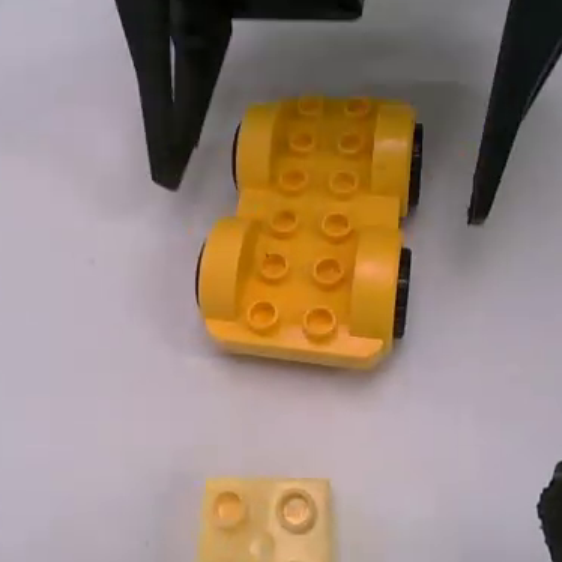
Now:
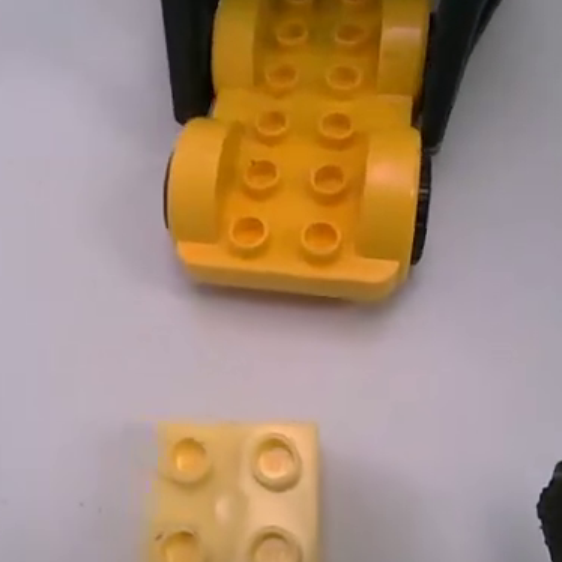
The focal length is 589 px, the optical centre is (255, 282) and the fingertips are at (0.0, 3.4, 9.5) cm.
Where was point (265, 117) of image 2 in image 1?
[278, 216]
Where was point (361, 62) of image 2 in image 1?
[358, 168]
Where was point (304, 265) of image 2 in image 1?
[306, 342]
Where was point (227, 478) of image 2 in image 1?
[258, 524]
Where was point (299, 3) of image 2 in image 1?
[309, 115]
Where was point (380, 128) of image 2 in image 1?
[372, 226]
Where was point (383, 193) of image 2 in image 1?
[369, 284]
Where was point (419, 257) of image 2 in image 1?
[403, 333]
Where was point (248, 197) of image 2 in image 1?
[263, 284]
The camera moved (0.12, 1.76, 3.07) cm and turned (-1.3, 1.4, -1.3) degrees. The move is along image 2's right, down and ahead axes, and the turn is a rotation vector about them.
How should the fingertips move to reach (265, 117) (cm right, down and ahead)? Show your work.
Match in image 1: (278, 216)
Lens distortion: small
With the camera's turn undone = (278, 216) rotated by (1.3, -1.4, 1.3) degrees = (265, 203)
Disparity in y = 203 − 117 = 86 px
Pixels from centre = 203 − 282 = -79 px
Depth = (focal length × move down − pixels from centre × move ahead) ÷ disparity = (589 × 1.76 − (-79) × 3.07) ÷ 86 = (1036.64 − (-242.53)) ÷ 86 = 1279.17 ÷ 86 = 14.9 cm
Right of the camera = (x − centre x) × depth ÷ focal length = (265 − 255) × 14.9 ÷ 589 = 0.3 cm
Down from the camera = (y − centre y) × depth ÷ focal length = (117 − 282) × 14.9 ÷ 589 = -4.2 cm
Offset = (right, down, depth) − fingertips = (0.3, -4.2, 14.9) − (0.0, 3.4, 9.5) = (0.3, -7.6, 5.4) cm
Would closing now pinch that exact spot? no
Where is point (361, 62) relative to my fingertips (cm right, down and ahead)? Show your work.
Match in image 1: (358, 168)
Lens distortion: small
With the camera's turn undone = (358, 168) rotated by (1.3, -1.4, 1.3) degrees = (346, 157)
Disparity in y = 157 − 62 = 95 px
Pixels from centre = 157 − 282 = -125 px
Depth = (focal length × move down − pixels from centre × move ahead) ÷ disparity = (589 × 1.76 − (-125) × 3.07) ÷ 95 = (1036.64 − (-383.75)) ÷ 95 = 1420.39 ÷ 95 = 15.0 cm
Right of the camera = (x − centre x) × depth ÷ focal length = (361 − 255) × 15.0 ÷ 589 = 2.7 cm
Down from the camera = (y − centre y) × depth ÷ focal length = (62 − 282) × 15.0 ÷ 589 = -5.6 cm
Offset = (right, down, depth) − fingertips = (2.7, -5.6, 15.0) − (0.0, 3.4, 9.5) = (2.7, -9.0, 5.5) cm
Would closing now pinch that exact spot? no
